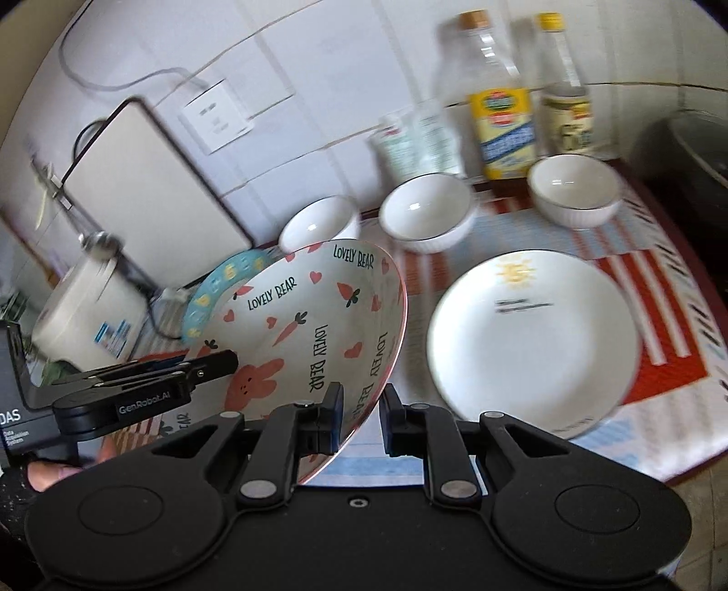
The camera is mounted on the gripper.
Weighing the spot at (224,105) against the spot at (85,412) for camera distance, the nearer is the spot at (85,412).
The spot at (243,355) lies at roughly 21.4 cm from the camera.
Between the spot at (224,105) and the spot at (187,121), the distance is 7.1 cm.
